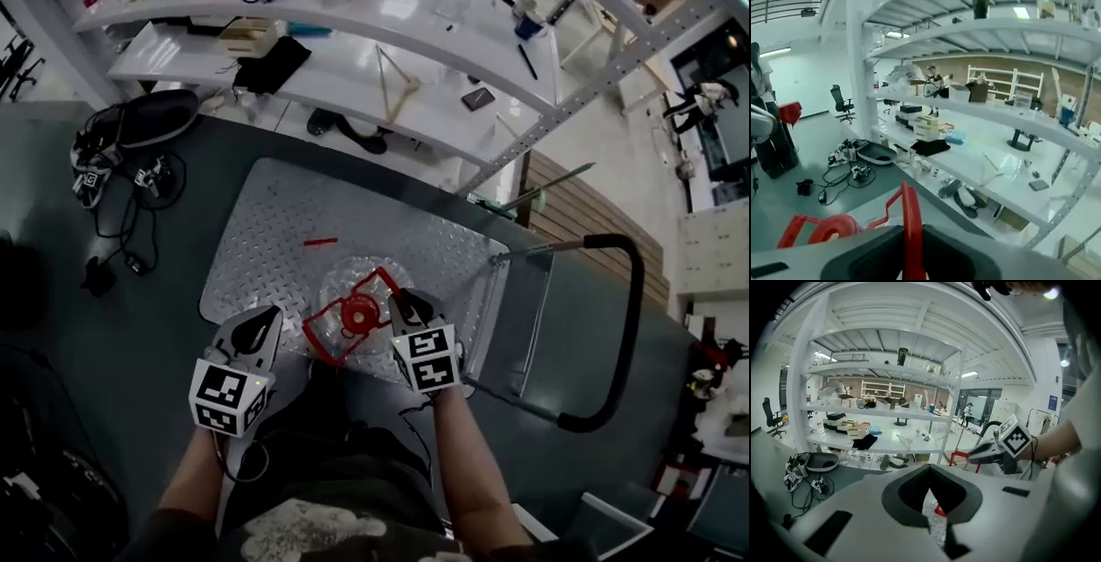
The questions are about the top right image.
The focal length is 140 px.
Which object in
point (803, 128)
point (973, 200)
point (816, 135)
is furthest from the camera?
point (803, 128)

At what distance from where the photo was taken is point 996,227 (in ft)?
2.952

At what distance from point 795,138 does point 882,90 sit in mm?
2460

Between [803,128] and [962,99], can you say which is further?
[803,128]

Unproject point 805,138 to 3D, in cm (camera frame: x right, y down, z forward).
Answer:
(-240.0, -11.7, 214.3)

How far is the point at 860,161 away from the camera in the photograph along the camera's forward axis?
142.8 cm

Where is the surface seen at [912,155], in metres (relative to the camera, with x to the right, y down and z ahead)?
(-0.180, 0.203, 1.801)

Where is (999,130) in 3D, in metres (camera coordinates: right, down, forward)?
(2.071, -0.290, 3.649)

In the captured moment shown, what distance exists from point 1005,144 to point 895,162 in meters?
2.485

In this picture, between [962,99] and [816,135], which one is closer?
[962,99]

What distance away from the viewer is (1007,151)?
2522 millimetres

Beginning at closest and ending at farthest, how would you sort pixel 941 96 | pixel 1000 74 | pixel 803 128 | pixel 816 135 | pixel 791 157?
pixel 941 96, pixel 791 157, pixel 816 135, pixel 803 128, pixel 1000 74

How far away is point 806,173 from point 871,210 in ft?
3.868

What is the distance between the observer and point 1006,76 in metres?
4.721

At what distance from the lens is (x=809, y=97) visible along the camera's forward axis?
11.934ft

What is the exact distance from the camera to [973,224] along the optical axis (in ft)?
2.566

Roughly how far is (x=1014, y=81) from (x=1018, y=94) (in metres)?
4.992

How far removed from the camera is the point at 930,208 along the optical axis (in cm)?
73.0

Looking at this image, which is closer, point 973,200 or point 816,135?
point 973,200

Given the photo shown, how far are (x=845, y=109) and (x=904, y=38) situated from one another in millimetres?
3731

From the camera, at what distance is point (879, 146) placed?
1560mm

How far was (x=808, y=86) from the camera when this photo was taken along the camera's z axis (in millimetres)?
3510

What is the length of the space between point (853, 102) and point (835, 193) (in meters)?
1.189
